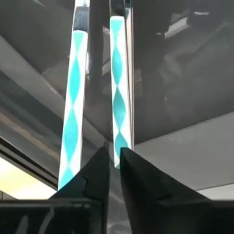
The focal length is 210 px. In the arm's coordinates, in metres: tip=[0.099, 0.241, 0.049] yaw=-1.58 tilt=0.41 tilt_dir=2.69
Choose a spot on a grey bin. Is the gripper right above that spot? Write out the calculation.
Grey bin: at (197, 78)
Where the gripper would land: (124, 95)
Offset right in the image ≈ 0.045 m
Offset up in the image ≈ 0.018 m
Image right, in the arm's axes = (cos(yaw), sin(yaw)) = (cos(-1.58), sin(-1.58)) = (-0.009, -1.000)
Image up, in the arm's axes = (-sin(yaw), cos(yaw)) = (1.000, -0.009)
Move = offset right · image right + offset up · image up = 0.045 · (-0.009, -1.000) + 0.018 · (1.000, -0.009) = (0.018, -0.045) m
Target = tip + move = (0.099, 0.241) + (0.018, -0.045) = (0.117, 0.196) m
Length of the move = √(0.018² + (-0.045)²) = 0.048 m
Lined up (within 0.02 m)? 0.048 ≥ 0.02, so no
